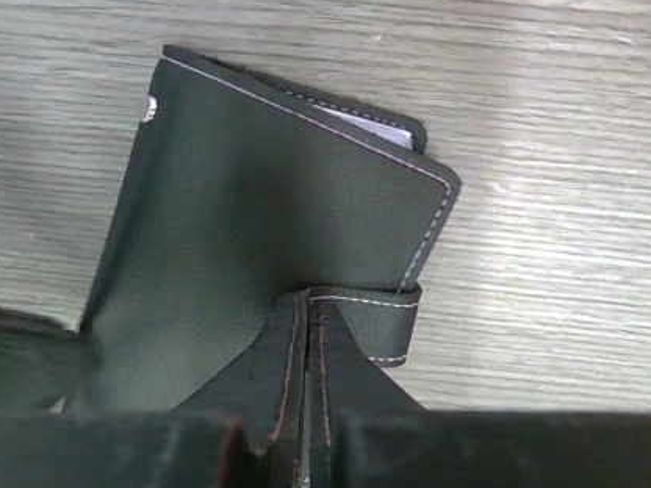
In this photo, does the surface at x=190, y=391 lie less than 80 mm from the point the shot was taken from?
no
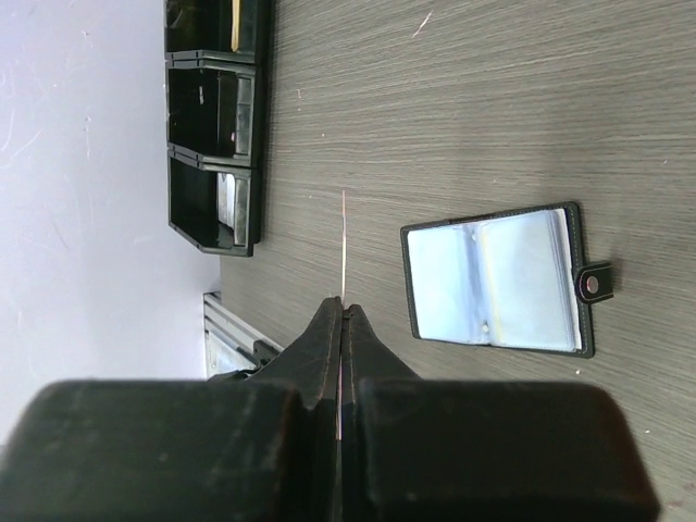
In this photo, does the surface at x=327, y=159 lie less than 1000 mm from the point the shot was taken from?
yes
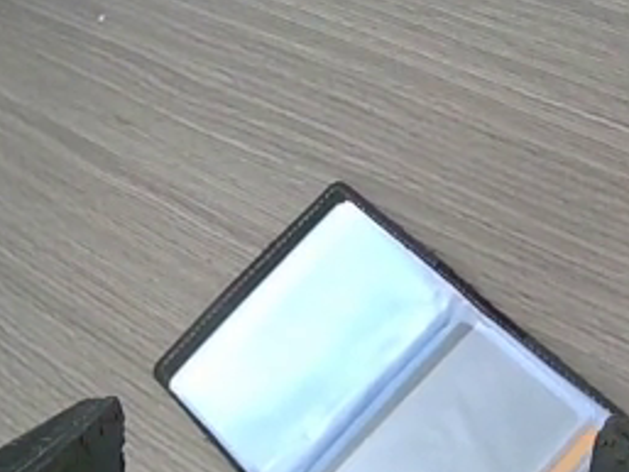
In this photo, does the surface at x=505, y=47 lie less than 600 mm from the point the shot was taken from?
yes
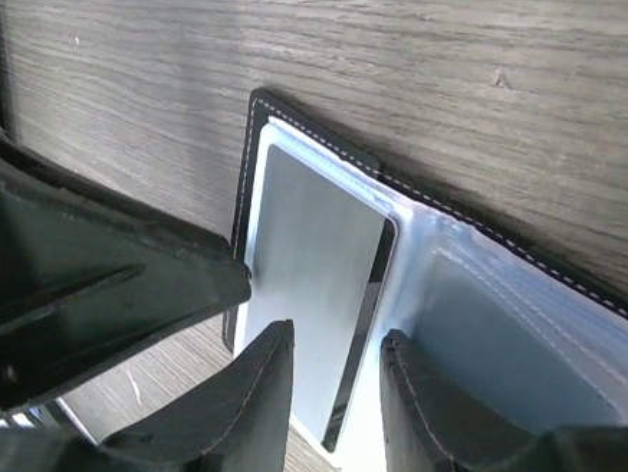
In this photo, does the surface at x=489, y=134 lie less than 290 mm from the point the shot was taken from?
yes
